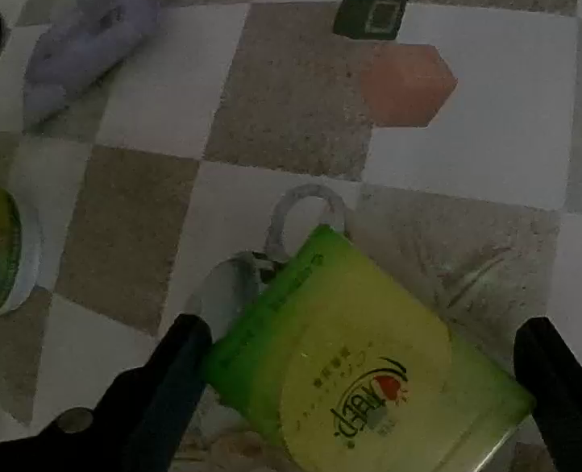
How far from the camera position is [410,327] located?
99 millimetres

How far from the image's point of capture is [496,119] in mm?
139

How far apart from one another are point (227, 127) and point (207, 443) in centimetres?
11.2

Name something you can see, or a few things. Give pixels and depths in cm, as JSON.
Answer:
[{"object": "green tissue pack", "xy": [365, 387], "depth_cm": 9.7}]

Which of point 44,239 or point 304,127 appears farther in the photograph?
point 44,239

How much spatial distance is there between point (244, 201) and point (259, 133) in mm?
25

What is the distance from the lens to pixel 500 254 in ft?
0.434

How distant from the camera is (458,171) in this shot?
0.464 ft

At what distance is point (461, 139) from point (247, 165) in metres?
0.073

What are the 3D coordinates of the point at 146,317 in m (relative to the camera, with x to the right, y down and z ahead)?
(-0.054, 0.031, 0.177)

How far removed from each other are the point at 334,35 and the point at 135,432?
145 millimetres

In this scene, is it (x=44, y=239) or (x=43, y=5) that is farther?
(x=43, y=5)

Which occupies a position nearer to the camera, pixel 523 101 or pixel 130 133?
pixel 523 101

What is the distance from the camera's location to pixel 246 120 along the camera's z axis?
0.574 feet

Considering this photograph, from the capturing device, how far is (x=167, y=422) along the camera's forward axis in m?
0.089

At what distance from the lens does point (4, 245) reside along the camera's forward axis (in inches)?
7.23

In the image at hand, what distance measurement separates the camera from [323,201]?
15.7 centimetres

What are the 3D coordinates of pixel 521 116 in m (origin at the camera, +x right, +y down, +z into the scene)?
(0.070, -0.036, 0.136)
